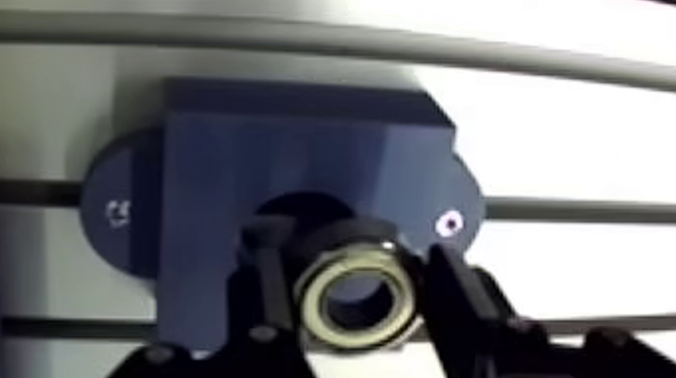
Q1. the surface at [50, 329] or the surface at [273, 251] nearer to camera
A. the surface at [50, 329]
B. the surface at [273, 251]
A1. B

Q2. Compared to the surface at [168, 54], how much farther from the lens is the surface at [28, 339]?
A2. 0.035m

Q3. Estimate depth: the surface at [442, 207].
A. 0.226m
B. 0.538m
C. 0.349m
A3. A

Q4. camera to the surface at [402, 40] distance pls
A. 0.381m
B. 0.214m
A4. B

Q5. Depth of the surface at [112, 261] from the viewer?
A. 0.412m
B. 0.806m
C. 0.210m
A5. C

